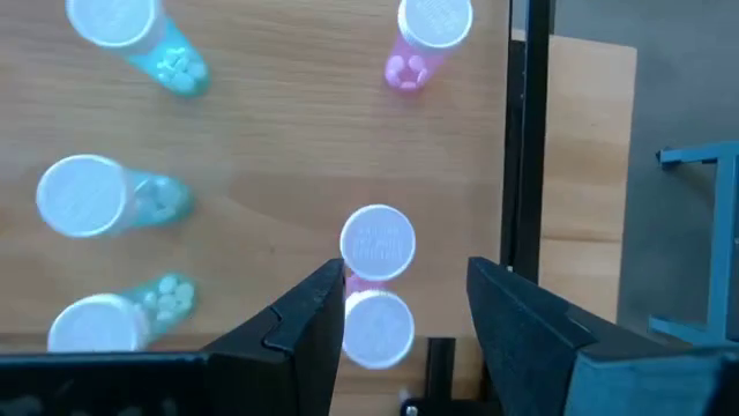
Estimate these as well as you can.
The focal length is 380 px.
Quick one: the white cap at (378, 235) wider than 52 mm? No
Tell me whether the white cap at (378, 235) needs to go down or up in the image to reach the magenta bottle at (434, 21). Up
